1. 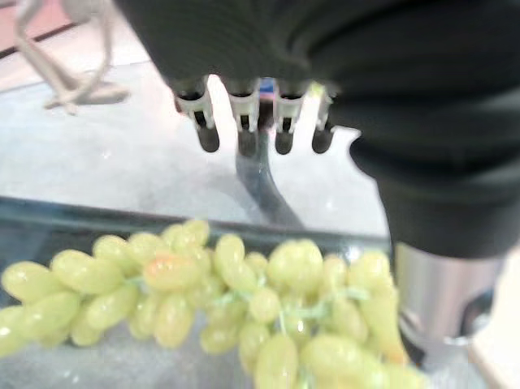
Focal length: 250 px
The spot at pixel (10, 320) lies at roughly 133 mm from the camera.
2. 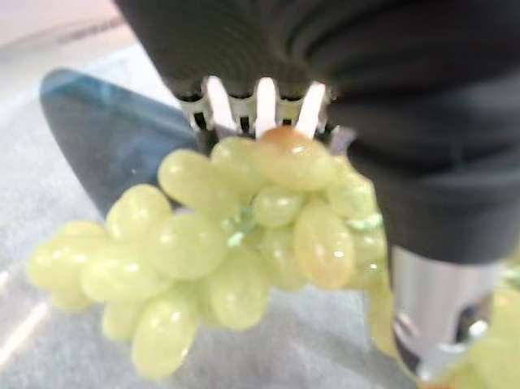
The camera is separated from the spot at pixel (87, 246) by 113 mm.
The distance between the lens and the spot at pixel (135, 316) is 105 mm.
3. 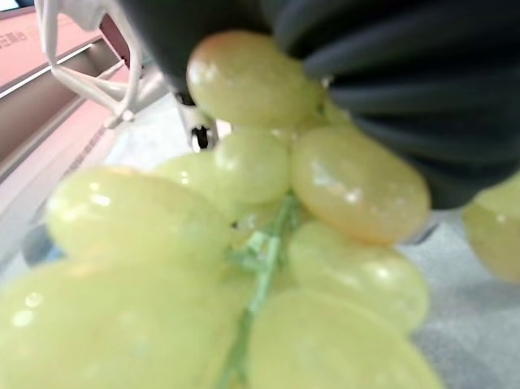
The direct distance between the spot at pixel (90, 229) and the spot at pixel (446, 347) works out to 146 mm.
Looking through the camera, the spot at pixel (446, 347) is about 116 mm away.
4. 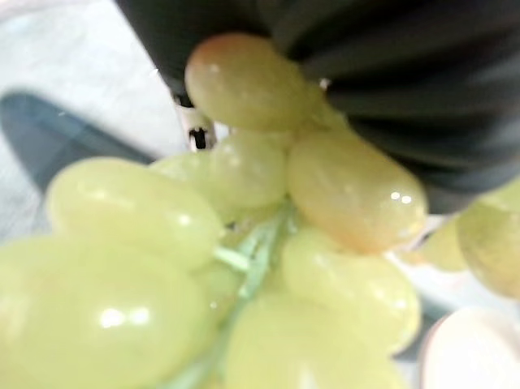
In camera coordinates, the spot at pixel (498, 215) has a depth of 72 mm.
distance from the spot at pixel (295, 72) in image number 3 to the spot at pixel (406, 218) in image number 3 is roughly 47 mm
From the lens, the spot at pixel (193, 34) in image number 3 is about 63 mm away.
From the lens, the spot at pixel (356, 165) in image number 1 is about 65 mm away.
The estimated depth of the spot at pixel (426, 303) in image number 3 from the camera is 78 mm.
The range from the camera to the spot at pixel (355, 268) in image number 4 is 67 mm.
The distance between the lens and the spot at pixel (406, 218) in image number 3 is 68 mm.
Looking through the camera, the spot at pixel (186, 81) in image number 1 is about 88 mm away.
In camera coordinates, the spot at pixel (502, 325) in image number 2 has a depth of 92 mm.
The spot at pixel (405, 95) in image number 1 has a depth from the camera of 49 mm.
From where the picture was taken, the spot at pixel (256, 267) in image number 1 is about 168 mm away.
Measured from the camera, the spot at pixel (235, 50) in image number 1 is 70 mm away.
